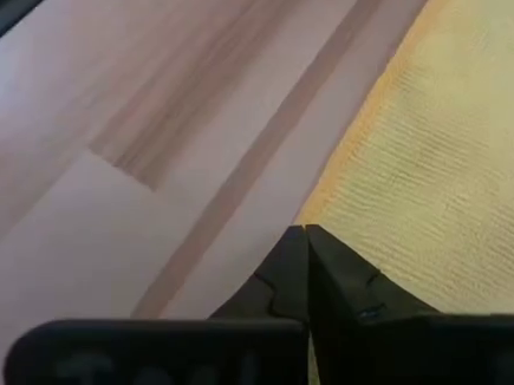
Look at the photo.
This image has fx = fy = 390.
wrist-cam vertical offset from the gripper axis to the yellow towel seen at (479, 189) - 0.9 centimeters up
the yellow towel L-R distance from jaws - 5.7 centimeters to the right
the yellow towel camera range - 11.9 centimeters
